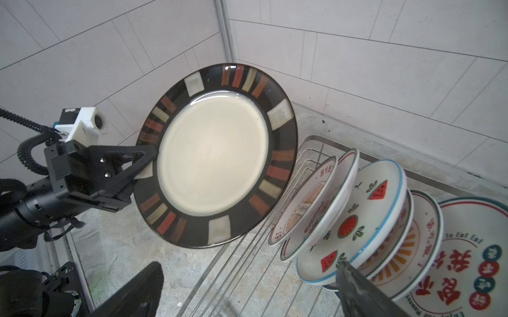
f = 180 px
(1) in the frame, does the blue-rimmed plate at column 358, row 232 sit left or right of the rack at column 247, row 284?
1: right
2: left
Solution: 1
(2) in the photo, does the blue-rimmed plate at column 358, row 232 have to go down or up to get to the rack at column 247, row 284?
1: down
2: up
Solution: 1
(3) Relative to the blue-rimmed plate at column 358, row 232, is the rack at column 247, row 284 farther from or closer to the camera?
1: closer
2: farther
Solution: 2
